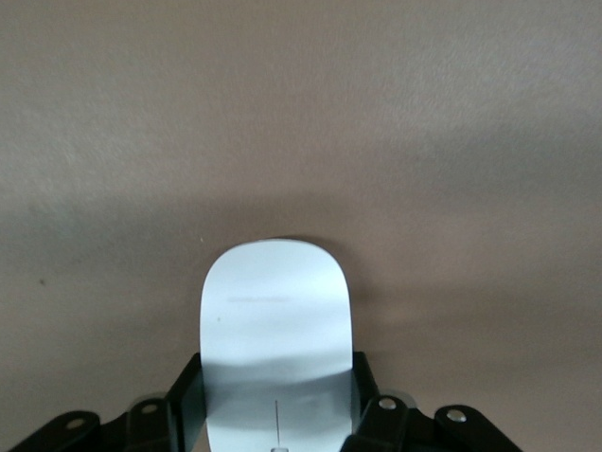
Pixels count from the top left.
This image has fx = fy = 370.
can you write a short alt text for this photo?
a white rounded piece between black gripper parts, in front of a plain brownish surface.
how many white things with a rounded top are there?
there's just one.
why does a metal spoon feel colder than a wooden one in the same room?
metal conducts heat away from your hand faster than wood does.
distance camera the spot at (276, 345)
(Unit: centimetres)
14.6 cm
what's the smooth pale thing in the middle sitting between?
two black jointed arms
